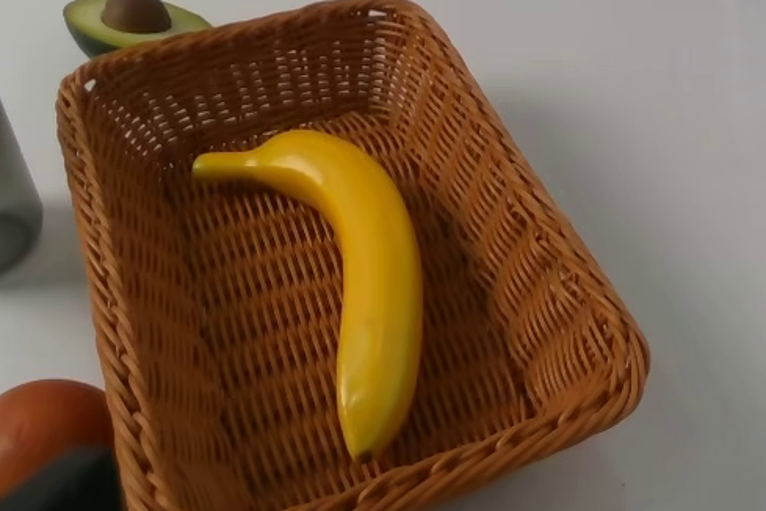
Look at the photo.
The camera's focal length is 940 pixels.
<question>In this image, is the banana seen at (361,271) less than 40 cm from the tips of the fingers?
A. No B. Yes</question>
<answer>B</answer>
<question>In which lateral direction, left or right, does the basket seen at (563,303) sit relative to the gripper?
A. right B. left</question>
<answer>A</answer>
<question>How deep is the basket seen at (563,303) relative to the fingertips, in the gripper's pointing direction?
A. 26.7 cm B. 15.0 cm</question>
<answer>A</answer>
